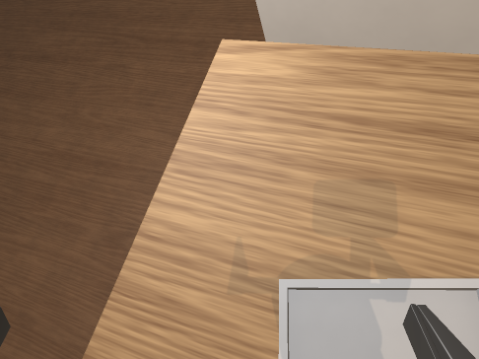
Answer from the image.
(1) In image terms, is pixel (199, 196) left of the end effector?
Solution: Yes.
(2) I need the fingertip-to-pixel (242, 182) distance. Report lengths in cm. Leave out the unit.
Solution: 32.5
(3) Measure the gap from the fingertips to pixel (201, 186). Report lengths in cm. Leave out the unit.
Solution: 33.7
